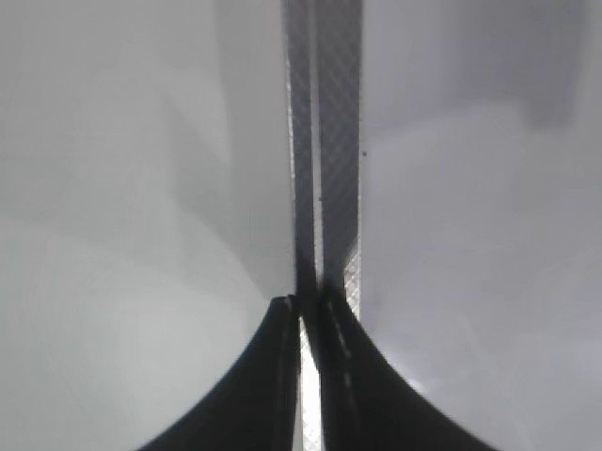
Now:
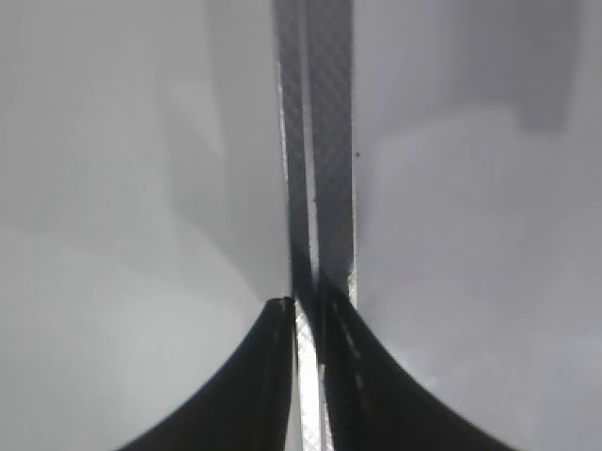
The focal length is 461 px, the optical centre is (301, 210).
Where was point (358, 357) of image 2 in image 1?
on the gripper
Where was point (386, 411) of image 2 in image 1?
on the gripper
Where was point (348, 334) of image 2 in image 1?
on the gripper
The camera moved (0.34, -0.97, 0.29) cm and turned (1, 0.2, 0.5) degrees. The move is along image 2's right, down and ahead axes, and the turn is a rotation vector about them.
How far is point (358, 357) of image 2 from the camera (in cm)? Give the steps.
Same point in image 1: it moves with the camera, so can't triangulate
Depth by eye ≈ 8.7 cm
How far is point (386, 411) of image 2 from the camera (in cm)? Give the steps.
Same point in image 1: it moves with the camera, so can't triangulate
Depth by eye ≈ 7.1 cm
